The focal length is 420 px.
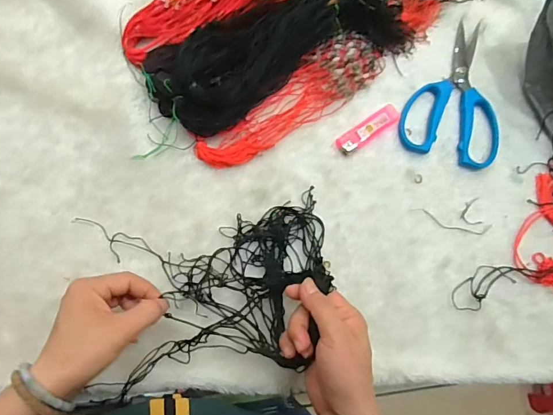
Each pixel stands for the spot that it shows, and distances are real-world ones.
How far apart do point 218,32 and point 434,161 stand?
28.1 centimetres

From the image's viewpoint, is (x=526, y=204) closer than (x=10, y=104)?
No

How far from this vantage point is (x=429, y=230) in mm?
502

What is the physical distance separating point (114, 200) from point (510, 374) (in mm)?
470

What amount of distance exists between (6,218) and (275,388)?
0.329 meters

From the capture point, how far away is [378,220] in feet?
1.596

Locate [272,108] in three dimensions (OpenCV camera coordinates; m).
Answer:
(-0.008, -0.108, 0.486)

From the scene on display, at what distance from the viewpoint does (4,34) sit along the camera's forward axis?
1.429 feet

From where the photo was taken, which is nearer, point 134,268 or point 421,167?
point 134,268

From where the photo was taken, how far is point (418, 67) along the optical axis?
0.538 m

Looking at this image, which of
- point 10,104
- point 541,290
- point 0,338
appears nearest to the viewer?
point 0,338

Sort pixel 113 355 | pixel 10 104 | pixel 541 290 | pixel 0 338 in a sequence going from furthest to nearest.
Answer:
pixel 541 290
pixel 10 104
pixel 0 338
pixel 113 355

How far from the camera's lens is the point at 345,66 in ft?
1.651

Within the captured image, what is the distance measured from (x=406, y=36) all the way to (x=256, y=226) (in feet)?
0.941

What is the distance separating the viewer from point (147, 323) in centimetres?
33.6

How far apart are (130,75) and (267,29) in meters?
0.153

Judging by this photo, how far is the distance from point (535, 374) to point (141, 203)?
1.549 feet

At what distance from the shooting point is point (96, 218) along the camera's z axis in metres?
0.423

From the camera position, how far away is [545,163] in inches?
21.54

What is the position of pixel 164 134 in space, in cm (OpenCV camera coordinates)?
(-12.3, -7.7, 45.6)

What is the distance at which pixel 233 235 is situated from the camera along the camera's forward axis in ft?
1.469

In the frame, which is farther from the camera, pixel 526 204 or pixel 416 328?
pixel 526 204

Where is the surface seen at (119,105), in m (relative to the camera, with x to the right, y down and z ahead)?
(-0.167, -0.106, 0.445)
